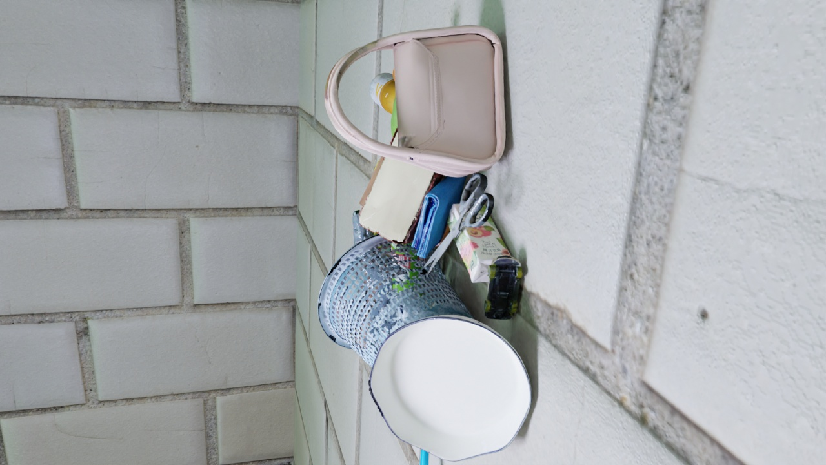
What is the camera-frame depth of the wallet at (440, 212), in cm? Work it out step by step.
Opposite edges: (459, 177), (419, 258)
Real size across the line of sight ≈ 13.4 cm
Size in pixels = sqrt((459 - 419)^2 + (258 - 177)^2) = 90 px
Focal length ≈ 590 px
Depth = focal length * real size / size in pixels = 590 * 13.4 / 90 = 87.8 cm
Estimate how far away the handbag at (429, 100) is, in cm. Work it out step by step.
Opposite edges: (324, 100), (505, 100)
Real size across the line of sight ≈ 23.6 cm
Size in pixels = 505 - 324 = 181 px
Depth = focal length * real size / size in pixels = 590 * 23.6 / 181 = 76.9 cm
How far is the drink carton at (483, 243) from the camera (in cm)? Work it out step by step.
Opposite edges: (453, 204), (487, 282)
Real size across the line of sight ≈ 11.7 cm
Size in pixels = sqrt((487 - 453)^2 + (282 - 204)^2) = 85 px
Depth = focal length * real size / size in pixels = 590 * 11.7 / 85 = 81.2 cm
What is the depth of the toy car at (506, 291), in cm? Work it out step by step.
Opposite edges: (508, 256), (501, 319)
Real size across the line of sight ≈ 8.2 cm
Size in pixels = sqrt((508 - 501)^2 + (319 - 256)^2) = 63 px
Depth = focal length * real size / size in pixels = 590 * 8.2 / 63 = 76.8 cm
